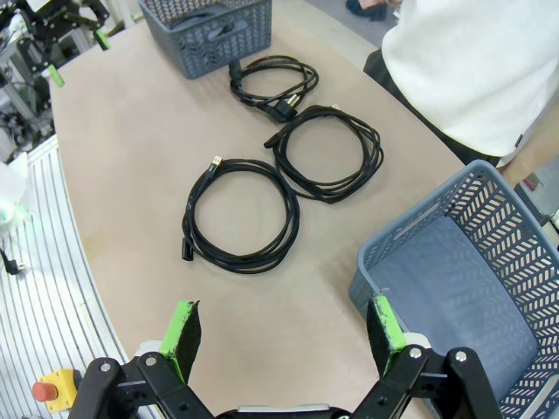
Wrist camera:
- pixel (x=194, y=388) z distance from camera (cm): 35
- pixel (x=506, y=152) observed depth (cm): 48
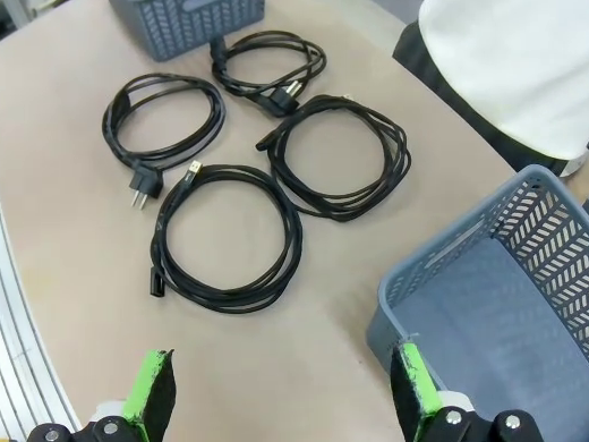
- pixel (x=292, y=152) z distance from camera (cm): 50
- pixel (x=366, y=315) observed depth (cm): 41
